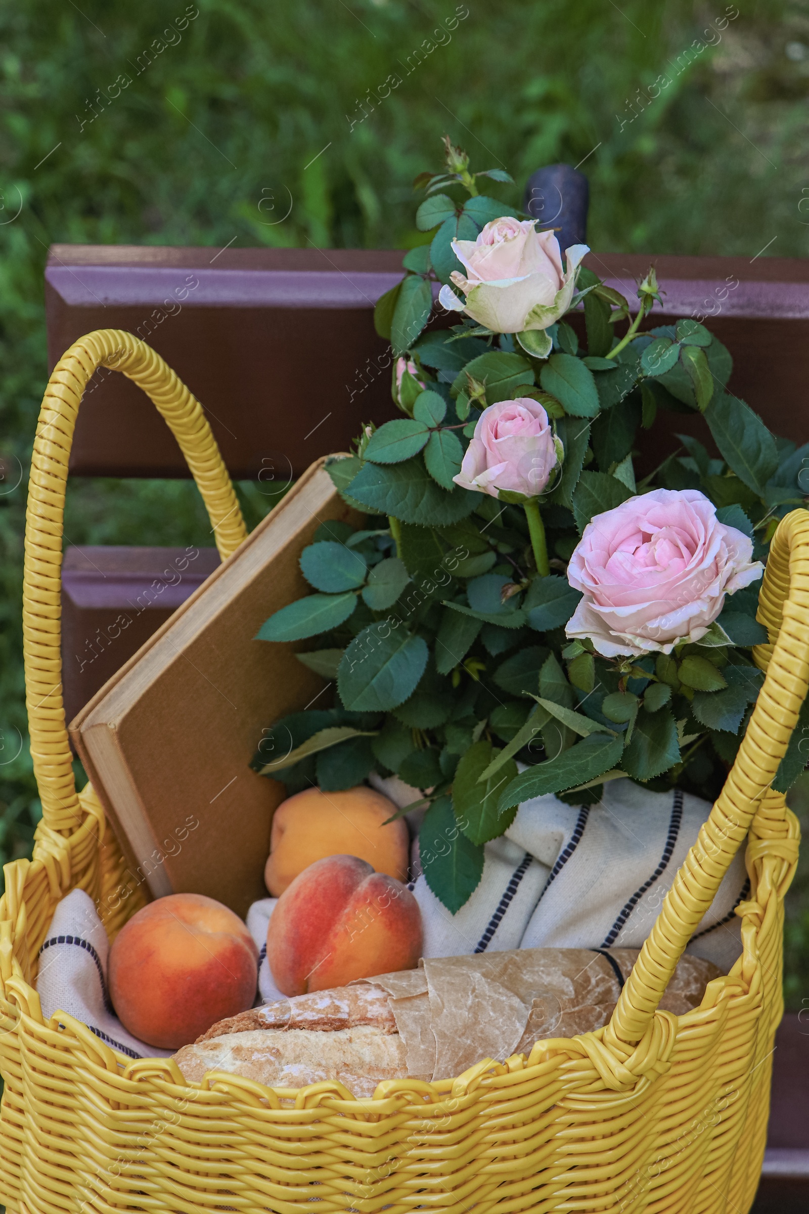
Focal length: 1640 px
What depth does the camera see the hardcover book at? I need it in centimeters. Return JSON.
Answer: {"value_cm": 83.4}
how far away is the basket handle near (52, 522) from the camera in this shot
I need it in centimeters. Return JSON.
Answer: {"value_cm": 73.7}
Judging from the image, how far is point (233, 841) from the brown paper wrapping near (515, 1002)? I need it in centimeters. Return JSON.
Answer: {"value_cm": 19.9}
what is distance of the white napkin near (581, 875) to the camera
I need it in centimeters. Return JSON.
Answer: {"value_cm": 79.3}
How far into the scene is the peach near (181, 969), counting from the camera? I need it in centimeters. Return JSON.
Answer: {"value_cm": 77.7}
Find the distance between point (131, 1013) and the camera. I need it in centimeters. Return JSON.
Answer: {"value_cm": 78.3}
